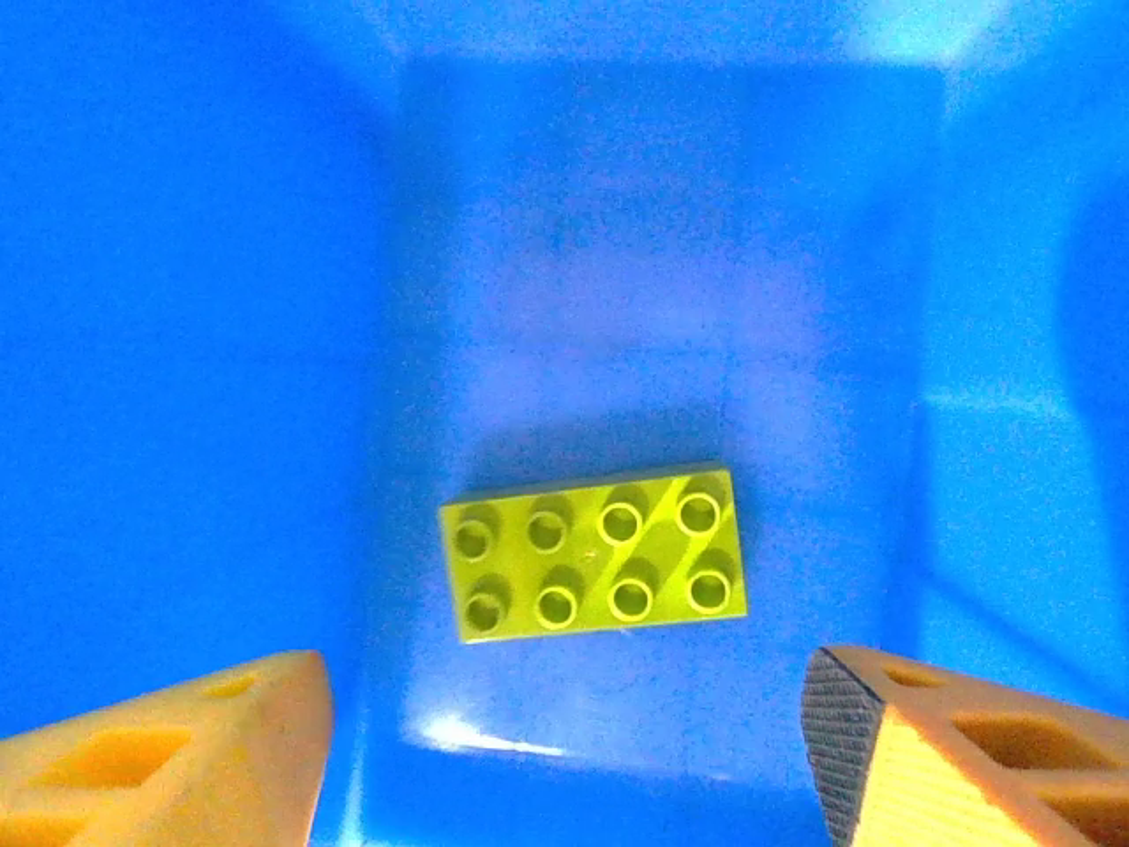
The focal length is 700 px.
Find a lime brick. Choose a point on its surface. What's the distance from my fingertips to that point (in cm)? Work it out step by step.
Where the fingertips would meet: at (567, 687), depth ≈ 9.3 cm
Lime brick: at (591, 569), depth ≈ 15.2 cm
Forward = object depth − fingertip depth = 15.2 − 9.3 = 5.9 cm
Right of the fingertips ≈ 0.6 cm
Down from the fingertips ≈ -0.4 cm
Distance = √(forward² + right² + down²) = √(5.9² + 0.6² + (-0.4)²) = 5.9 cm
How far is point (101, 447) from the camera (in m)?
0.095
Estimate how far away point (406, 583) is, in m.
0.178
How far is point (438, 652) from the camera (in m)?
0.178
